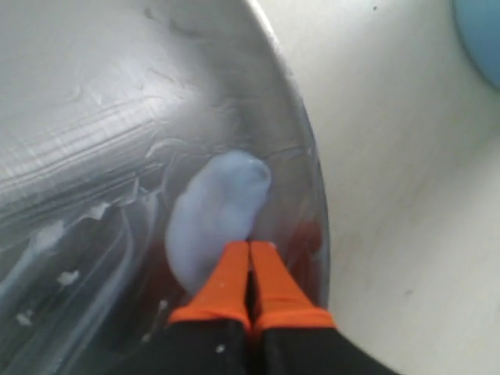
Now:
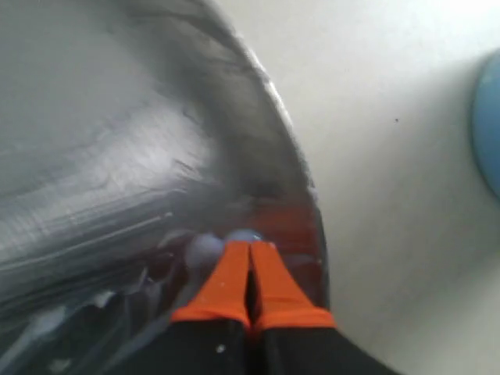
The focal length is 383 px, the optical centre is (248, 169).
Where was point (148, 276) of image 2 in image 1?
[141, 187]
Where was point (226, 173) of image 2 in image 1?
[205, 77]
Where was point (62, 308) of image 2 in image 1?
[61, 222]
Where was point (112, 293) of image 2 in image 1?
[108, 204]
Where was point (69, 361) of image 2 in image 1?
[76, 272]
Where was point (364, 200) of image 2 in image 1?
[351, 94]
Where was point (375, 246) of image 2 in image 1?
[367, 139]
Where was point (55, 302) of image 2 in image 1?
[52, 217]
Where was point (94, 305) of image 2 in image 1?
[91, 218]
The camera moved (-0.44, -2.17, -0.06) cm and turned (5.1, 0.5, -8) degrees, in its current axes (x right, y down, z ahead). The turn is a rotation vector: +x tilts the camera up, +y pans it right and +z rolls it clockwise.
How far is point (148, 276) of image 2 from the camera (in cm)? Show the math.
In image 1: (141, 187)
Lens distortion: small
Corrected for the turn = (141, 187) rotated by (-5.1, -0.5, 8) degrees = (133, 206)
Disparity in y = 206 - 276 = -70 px
Pixels from centre = 206 - 169 = 37 px
Depth = (focal length · move down - pixels from centre · move ahead) / disparity = (383 · (-2.17) - 37 · (-0.06)) / (-70) = (-831.11 - (-2.22)) / (-70) = -828.89 / (-70) = 11.8 cm
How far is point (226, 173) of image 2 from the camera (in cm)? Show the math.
In image 1: (205, 77)
Lens distortion: small
Corrected for the turn = (205, 77) rotated by (-5.1, -0.5, 8) degrees = (213, 107)
Disparity in y = 107 - 173 = -66 px
Pixels from centre = 107 - 169 = -62 px
Depth = (focal length · move down - pixels from centre · move ahead) / disparity = (383 · (-2.17) - (-62) · (-0.06)) / (-66) = (-831.11 - 3.72) / (-66) = -834.83 / (-66) = 12.6 cm
